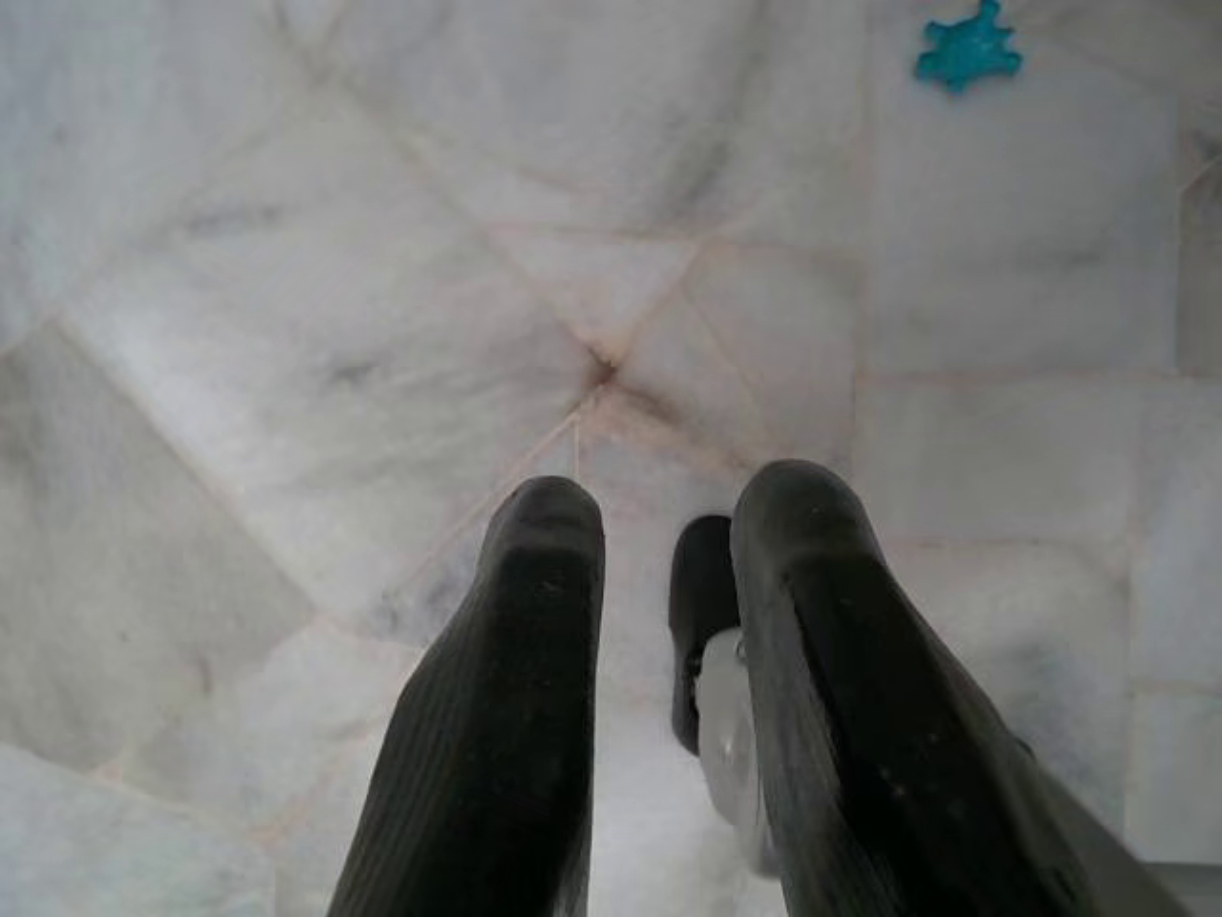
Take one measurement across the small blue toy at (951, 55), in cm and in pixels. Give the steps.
Real size ≈ 9.1 cm
Opposite edges: (915, 69), (1012, 32)
Size in the image = sqrt((1012 - 915)^2 + (69 - 32)^2) = 104 px
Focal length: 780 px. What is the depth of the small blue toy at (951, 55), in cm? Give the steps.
Distance = focal length * real size / size in the image = 780 * 9.1 / 104 = 68.2 cm
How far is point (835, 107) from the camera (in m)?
0.677
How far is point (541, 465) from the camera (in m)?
0.652
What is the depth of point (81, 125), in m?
0.665
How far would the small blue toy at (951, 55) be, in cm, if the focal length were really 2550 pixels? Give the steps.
Distance = focal length * real size / size in the image = 2550 * 9.1 / 104 = 223.1 cm
